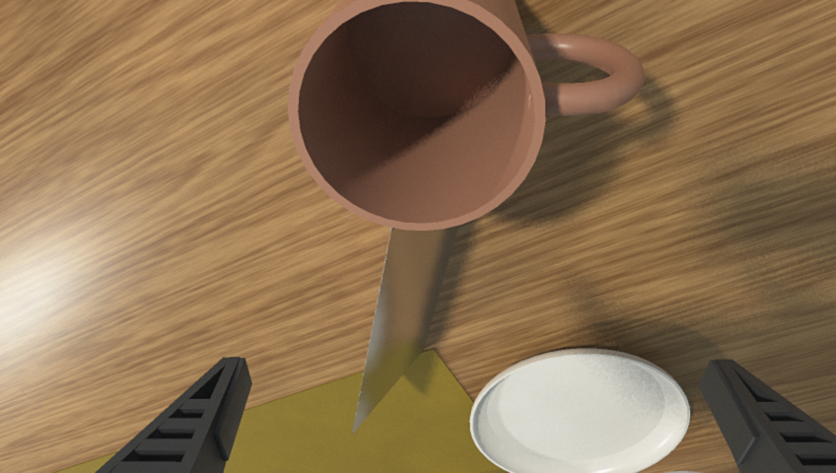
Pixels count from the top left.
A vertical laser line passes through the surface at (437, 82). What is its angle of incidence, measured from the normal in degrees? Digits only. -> 0
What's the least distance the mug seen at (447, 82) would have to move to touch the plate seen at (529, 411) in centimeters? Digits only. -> 16
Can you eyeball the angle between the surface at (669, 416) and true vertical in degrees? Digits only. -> 62
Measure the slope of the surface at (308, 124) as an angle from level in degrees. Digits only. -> 90
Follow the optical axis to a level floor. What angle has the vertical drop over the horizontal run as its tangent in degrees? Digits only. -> 54
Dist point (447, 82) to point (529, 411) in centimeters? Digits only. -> 24
